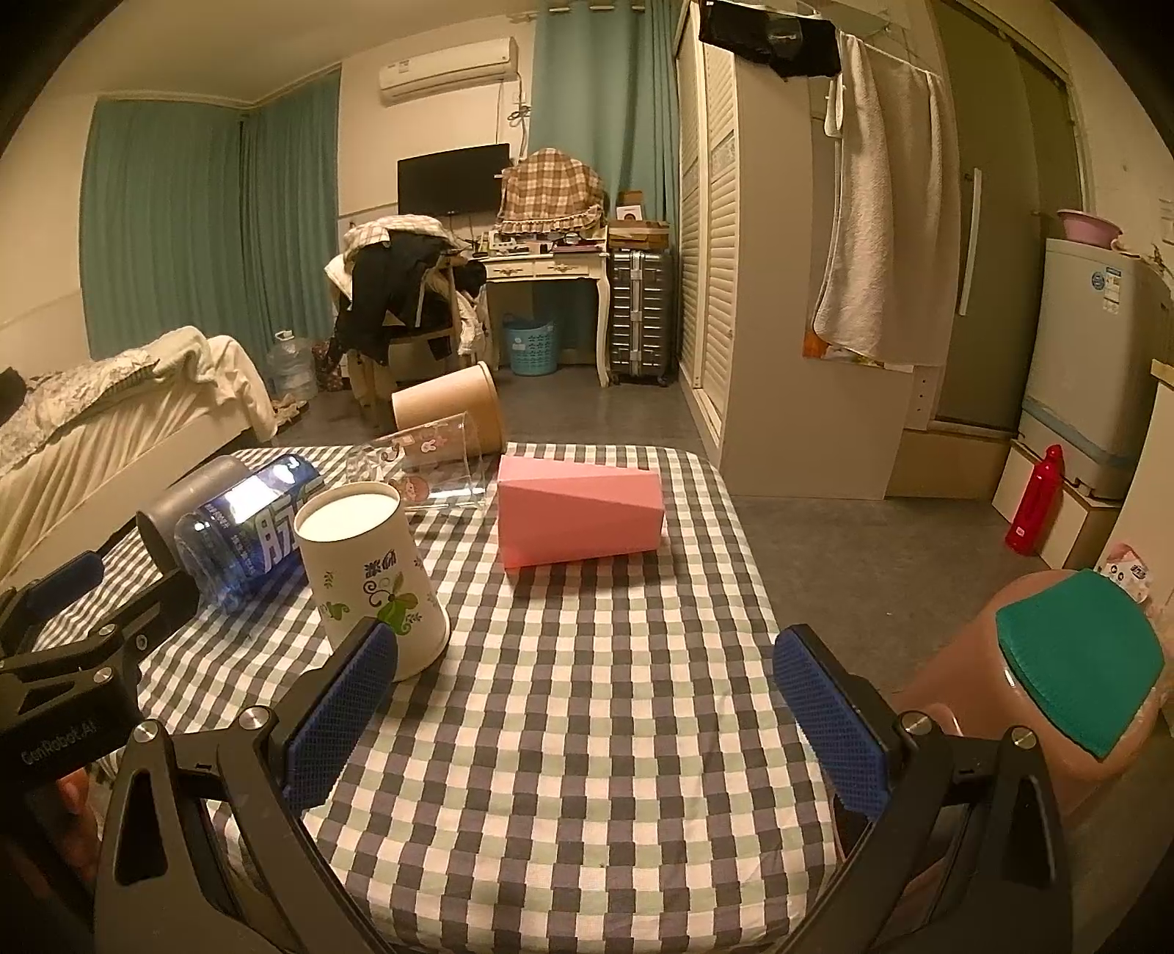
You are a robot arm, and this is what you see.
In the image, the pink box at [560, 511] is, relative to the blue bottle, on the right.
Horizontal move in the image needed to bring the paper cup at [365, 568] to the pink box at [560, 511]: right.
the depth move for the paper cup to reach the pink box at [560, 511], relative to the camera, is farther
